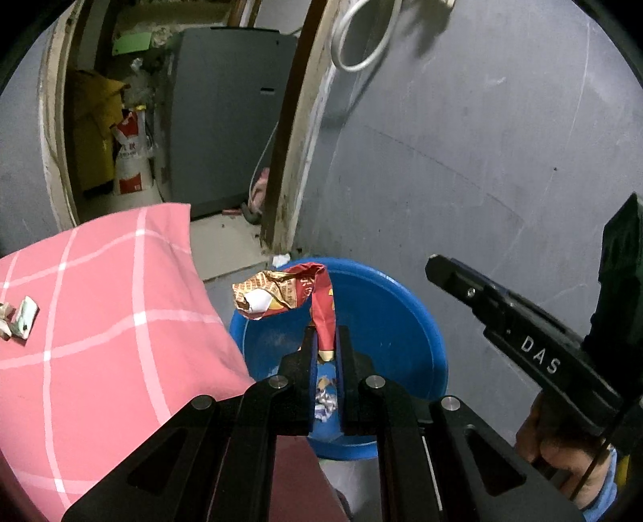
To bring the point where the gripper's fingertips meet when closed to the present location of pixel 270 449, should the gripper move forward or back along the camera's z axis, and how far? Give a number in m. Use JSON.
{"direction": "back", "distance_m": 0.077}

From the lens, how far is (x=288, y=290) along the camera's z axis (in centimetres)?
11.8

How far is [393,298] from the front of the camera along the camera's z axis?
356 millimetres

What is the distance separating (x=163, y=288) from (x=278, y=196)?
72.4cm

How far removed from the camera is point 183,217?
0.245m

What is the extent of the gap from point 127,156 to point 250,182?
0.781 metres

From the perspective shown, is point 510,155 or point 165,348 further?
point 510,155

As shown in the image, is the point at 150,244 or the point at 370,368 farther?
the point at 150,244

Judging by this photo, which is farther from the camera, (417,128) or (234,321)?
(417,128)

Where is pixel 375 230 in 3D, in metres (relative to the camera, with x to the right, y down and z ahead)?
(0.156, -0.122, 0.726)

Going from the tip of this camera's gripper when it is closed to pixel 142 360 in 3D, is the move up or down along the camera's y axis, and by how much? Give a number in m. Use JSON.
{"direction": "down", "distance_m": 0.019}

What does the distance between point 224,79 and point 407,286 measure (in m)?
0.961

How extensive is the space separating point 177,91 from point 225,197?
543 millimetres

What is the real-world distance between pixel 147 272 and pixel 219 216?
102.5 centimetres

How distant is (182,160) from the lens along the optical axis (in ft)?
2.498

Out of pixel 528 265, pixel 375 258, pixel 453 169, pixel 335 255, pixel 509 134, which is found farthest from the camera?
pixel 335 255

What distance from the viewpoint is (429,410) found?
6.5cm

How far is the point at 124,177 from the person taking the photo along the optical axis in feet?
3.196

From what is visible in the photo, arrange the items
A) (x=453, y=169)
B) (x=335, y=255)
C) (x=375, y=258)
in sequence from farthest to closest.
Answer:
(x=335, y=255), (x=375, y=258), (x=453, y=169)

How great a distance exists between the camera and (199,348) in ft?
0.439

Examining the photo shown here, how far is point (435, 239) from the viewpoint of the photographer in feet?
1.901

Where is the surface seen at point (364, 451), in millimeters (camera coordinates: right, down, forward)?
(38, 169, 184)

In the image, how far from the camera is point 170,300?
5.94 inches

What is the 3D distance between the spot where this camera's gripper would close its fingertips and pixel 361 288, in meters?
0.251

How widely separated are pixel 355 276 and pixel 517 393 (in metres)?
0.587

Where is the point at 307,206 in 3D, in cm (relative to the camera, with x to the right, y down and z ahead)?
(-5.8, -23.0, 86.7)

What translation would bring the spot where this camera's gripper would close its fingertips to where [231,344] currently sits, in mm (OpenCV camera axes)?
(-62, 16, 25)
